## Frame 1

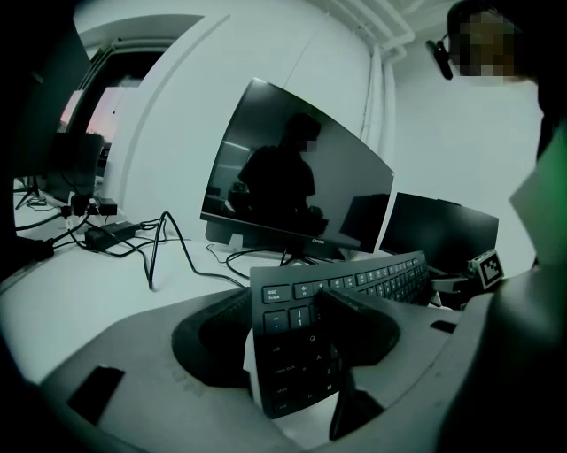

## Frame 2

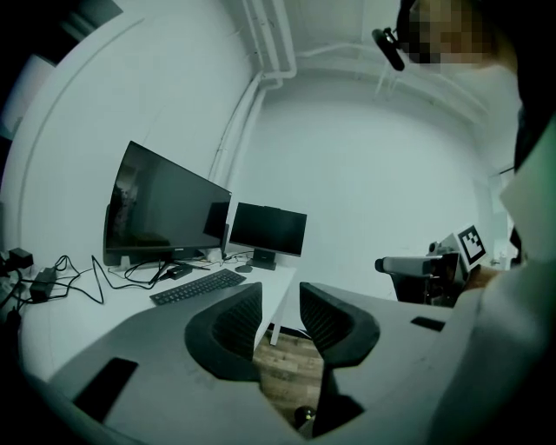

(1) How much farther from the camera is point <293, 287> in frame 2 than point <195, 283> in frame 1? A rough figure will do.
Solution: 925 mm
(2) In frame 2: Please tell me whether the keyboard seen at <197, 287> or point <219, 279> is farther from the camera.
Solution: point <219, 279>
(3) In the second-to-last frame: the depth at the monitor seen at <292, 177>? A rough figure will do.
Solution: roughly 307 mm
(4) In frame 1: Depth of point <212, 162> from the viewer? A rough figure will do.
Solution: roughly 404 mm
